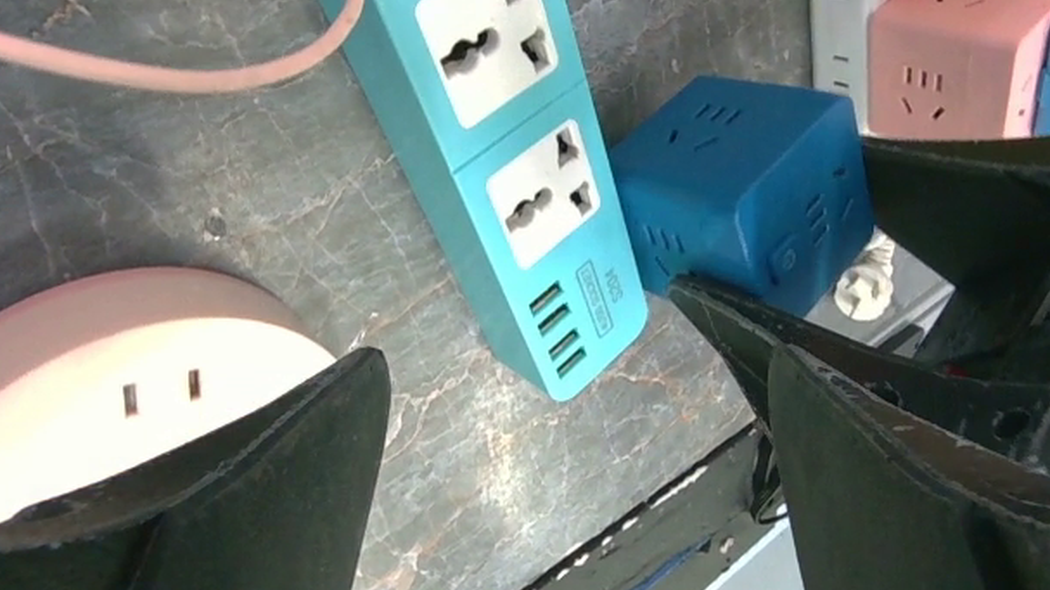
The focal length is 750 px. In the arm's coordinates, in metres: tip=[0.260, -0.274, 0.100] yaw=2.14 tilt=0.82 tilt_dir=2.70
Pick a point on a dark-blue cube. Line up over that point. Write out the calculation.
Dark-blue cube: pixel (737, 166)
Where the gripper would land: (355, 220)
Error right in the picture ~ 0.087 m
Error up in the picture ~ 0.011 m
Picture right, in the arm's axes = (cos(yaw), sin(yaw)) = (cos(2.14), sin(2.14)) = (-0.539, 0.842)
Picture up, in the arm's axes = (-sin(yaw), cos(yaw)) = (-0.842, -0.539)
Move = error right * picture right + error up * picture up = 0.087 * (-0.539, 0.842) + 0.011 * (-0.842, -0.539) = (-0.056, 0.067) m
Goal = tip + move = (0.260, -0.274) + (-0.056, 0.067) = (0.204, -0.207) m
Length of the move = sqrt((-0.056)**2 + 0.067**2) = 0.087 m
Lined up before moving (within 0.02 m)? 0.087 >= 0.02, so no
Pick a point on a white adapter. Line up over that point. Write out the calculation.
White adapter: pixel (137, 357)
Where the gripper would land: (355, 220)
Error right in the picture ~ -0.064 m
Error up in the picture ~ -0.002 m
Picture right, in the arm's axes = (cos(yaw), sin(yaw)) = (cos(2.14), sin(2.14)) = (-0.539, 0.842)
Picture up, in the arm's axes = (-sin(yaw), cos(yaw)) = (-0.842, -0.539)
Move = error right * picture right + error up * picture up = -0.064 * (-0.539, 0.842) + (-0.002) * (-0.842, -0.539) = (0.036, -0.053) m
Goal = tip + move = (0.260, -0.274) + (0.036, -0.053) = (0.296, -0.327) m
Length of the move = sqrt(0.036**2 + (-0.053)**2) = 0.064 m
Lined up before moving (within 0.02 m)? 0.064 >= 0.02, so no
